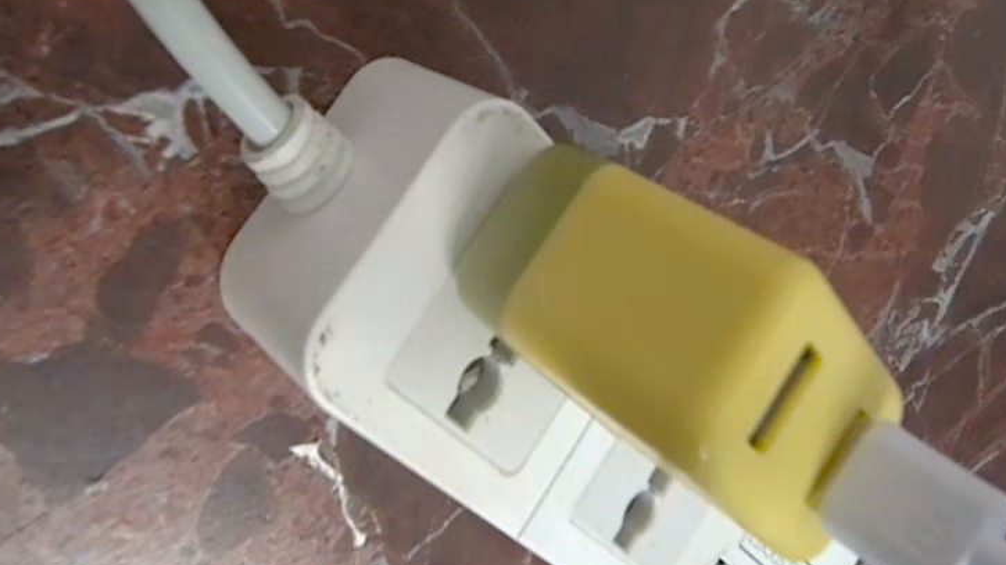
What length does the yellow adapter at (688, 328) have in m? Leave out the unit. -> 0.052
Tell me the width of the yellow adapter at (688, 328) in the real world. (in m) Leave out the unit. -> 0.026
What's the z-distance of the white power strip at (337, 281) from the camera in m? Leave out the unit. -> 0.125
